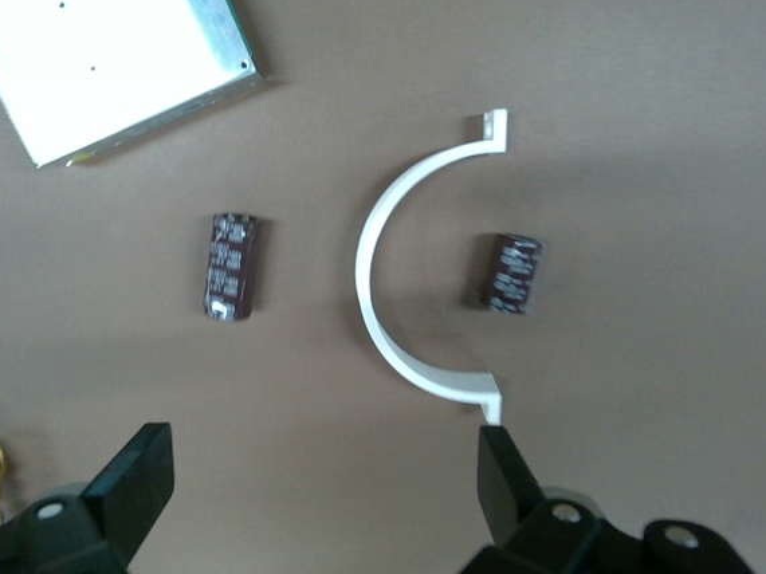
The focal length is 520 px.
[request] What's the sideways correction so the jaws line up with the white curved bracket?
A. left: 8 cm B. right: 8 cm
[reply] B. right: 8 cm
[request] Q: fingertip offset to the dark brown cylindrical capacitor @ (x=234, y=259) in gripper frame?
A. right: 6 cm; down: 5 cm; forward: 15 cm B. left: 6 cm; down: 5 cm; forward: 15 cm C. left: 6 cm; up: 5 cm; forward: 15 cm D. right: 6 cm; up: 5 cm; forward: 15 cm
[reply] C. left: 6 cm; up: 5 cm; forward: 15 cm
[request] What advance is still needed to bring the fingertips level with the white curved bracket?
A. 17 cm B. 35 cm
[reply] A. 17 cm
